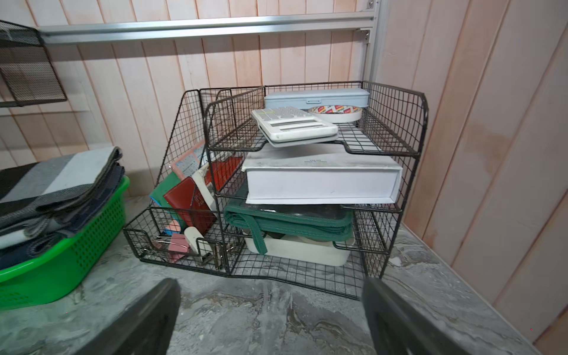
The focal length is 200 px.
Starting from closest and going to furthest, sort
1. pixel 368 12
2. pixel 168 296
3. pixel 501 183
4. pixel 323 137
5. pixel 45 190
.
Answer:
pixel 168 296 → pixel 323 137 → pixel 501 183 → pixel 45 190 → pixel 368 12

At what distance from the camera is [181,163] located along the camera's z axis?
0.457m

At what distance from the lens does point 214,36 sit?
1.500 ft

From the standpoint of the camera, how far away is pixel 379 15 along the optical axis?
457 millimetres

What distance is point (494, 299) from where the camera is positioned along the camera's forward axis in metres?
0.316

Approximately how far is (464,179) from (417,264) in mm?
164

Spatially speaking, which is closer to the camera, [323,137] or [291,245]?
[323,137]

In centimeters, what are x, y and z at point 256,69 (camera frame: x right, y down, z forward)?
(-4.7, -25.6, 51.5)

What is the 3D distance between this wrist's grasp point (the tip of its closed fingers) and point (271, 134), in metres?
0.145

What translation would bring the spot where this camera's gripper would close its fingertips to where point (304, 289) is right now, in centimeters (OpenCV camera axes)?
(4.6, 11.3, 21.1)

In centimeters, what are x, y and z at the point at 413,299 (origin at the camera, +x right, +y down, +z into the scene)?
(20.0, 16.6, 28.4)

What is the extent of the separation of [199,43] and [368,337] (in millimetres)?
621

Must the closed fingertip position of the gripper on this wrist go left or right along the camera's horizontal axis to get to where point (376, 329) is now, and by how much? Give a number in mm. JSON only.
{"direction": "right", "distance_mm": 43}

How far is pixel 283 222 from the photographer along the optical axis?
275 millimetres

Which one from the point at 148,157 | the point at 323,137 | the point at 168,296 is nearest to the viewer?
the point at 168,296

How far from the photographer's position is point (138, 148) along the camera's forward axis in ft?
1.867

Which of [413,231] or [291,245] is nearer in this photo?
[291,245]

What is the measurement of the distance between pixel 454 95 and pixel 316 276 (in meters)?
0.383

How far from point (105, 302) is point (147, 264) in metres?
0.072

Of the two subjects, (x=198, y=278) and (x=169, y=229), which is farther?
(x=169, y=229)

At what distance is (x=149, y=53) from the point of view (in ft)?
1.598

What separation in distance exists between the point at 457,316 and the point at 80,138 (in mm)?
871

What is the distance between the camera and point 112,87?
1.667 feet

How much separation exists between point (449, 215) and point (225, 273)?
1.418 ft

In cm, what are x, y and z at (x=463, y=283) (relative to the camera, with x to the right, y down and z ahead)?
(28.7, 15.3, 30.1)

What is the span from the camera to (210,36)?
45.5 cm

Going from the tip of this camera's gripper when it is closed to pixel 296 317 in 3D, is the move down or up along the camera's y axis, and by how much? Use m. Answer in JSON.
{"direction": "down", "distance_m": 0.131}
